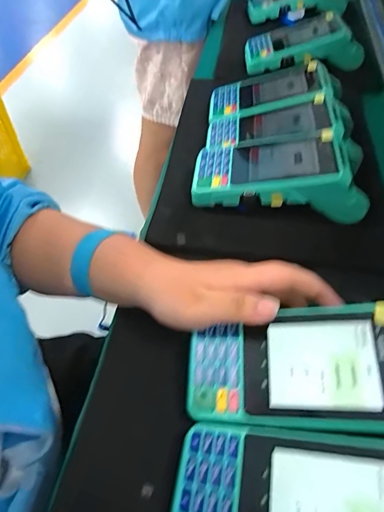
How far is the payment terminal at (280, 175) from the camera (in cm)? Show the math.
Edge pixels: (192, 183), (368, 197)
True size ≈ 18.1 cm
Size in the image = √((368 - 192)² + (197 - 183)²) = 177 px
Focal length ≈ 380 px
Depth = focal length · true size / size in the image = 380 · 18.1 / 177 = 38.9 cm
